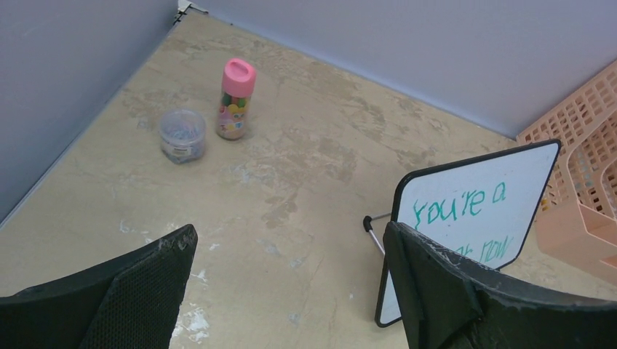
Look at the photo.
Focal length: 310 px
Approach-axis distance from fingertips to the whiteboard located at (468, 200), please.
(A) 8.9 cm (B) 14.4 cm
=> (B)
L/R offset to the whiteboard from the tips?
(A) 18.9 cm to the left (B) 18.9 cm to the right
=> (B)
